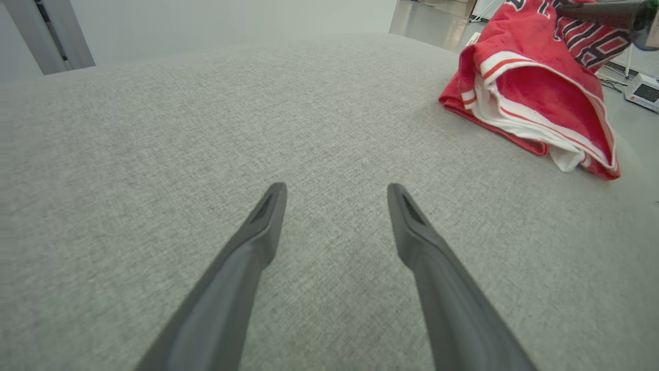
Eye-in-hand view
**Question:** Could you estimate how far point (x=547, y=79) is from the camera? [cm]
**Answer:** About 21.9 centimetres

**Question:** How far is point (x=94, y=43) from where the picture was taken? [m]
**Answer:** About 0.410 metres

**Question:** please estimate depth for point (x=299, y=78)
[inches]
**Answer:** About 9.2 inches

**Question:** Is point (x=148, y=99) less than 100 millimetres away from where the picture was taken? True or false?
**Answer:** False

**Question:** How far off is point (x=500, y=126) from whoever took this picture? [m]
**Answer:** About 0.222 metres

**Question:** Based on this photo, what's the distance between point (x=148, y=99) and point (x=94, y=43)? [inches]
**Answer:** About 16.3 inches

